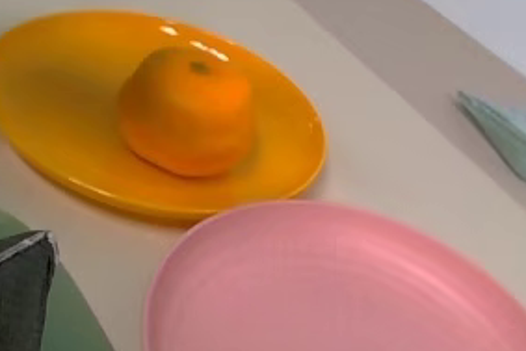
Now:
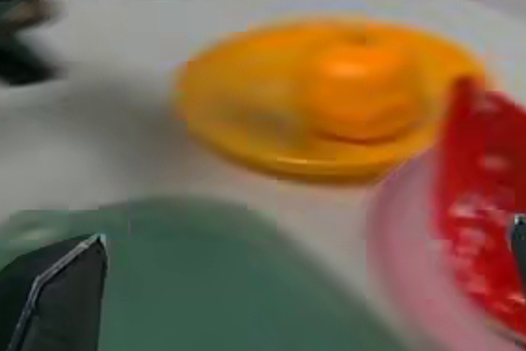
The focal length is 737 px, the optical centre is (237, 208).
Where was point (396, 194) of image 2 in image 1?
[197, 250]
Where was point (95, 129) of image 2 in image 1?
out of view
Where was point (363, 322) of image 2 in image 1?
out of view
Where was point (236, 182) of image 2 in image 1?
[24, 193]
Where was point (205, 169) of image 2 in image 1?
out of view
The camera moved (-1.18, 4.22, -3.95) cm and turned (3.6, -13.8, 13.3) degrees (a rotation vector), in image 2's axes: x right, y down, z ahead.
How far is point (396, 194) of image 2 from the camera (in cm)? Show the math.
Match in image 1: (197, 250)
Lens distortion: small
Corrected for the turn = (197, 250) rotated by (-3.6, 13.8, -13.3) degrees = (391, 285)
Disparity in y = 285 - 194 = 91 px
Pixels from centre = 285 - 208 = 77 px
Depth = (focal length × move down - pixels from centre × move ahead) / disparity = (737 × 4.22 - 77 × (-3.95)) / 91 = (3110.14 - (-304.15)) / 91 = 3414.29 / 91 = 37.5 cm
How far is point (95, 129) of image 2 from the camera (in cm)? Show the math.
Match in image 1: out of view, so can't triangulate
Depth by eye ≈ 45.6 cm
